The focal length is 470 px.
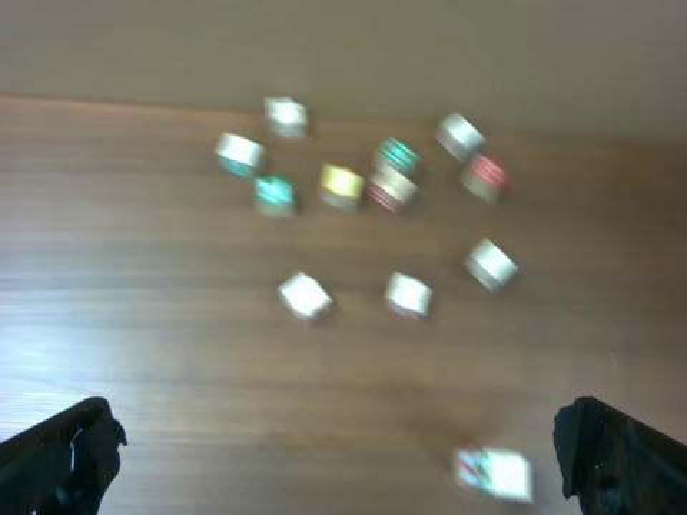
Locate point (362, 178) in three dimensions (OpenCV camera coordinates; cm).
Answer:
(2.3, -9.6, 56.2)

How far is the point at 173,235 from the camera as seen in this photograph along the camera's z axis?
0.511 meters

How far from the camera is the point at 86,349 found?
0.452 metres

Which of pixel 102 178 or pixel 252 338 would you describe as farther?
pixel 102 178

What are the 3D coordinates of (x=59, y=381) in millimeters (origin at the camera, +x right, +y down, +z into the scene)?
(-270, 118, 438)

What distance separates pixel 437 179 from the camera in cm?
56.9

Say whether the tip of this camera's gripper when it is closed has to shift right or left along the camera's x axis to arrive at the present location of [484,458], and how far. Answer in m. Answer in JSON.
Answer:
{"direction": "right", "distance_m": 0.128}

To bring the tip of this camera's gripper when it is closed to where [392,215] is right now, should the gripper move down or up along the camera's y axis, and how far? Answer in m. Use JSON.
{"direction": "up", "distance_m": 0.083}

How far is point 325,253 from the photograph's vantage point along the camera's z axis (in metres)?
0.517

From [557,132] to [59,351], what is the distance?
2.082ft

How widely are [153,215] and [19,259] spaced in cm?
14.2

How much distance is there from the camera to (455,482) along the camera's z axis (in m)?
0.431

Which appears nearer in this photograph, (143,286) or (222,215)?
(143,286)

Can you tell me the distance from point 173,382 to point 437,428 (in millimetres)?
259

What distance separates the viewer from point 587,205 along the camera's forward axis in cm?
57.3

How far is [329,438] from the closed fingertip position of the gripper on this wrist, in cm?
37.0

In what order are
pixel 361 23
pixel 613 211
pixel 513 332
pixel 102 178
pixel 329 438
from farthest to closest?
pixel 613 211
pixel 102 178
pixel 513 332
pixel 361 23
pixel 329 438

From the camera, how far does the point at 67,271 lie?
484mm

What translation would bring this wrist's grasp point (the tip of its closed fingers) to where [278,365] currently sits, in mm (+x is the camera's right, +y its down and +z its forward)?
(-64, 73, 367)

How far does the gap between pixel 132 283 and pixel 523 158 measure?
1.607 feet

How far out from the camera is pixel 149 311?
1.555 ft

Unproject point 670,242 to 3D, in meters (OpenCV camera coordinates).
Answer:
(0.399, -0.018, 0.561)

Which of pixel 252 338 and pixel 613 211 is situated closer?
pixel 252 338

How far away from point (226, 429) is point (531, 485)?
0.959 feet

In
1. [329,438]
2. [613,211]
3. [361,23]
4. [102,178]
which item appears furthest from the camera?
[613,211]

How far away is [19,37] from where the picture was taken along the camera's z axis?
0.492 meters

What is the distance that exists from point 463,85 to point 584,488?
51.9 centimetres
